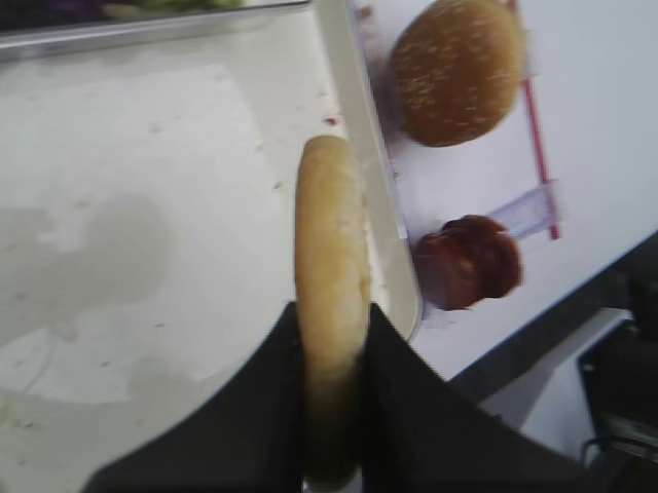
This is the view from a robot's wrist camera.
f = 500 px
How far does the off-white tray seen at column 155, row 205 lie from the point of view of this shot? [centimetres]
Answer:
The off-white tray seen at column 155, row 205 sits about 27.2 centimetres away.
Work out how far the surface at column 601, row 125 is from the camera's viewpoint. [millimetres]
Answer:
The camera is 485 millimetres from the surface at column 601, row 125.
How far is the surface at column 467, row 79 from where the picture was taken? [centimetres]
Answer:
Looks like 27.9 centimetres.
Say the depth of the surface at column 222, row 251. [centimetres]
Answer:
Roughly 29.1 centimetres.
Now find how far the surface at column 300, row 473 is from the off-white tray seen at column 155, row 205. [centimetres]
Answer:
The distance is about 20.8 centimetres.
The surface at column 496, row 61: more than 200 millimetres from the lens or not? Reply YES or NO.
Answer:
YES.
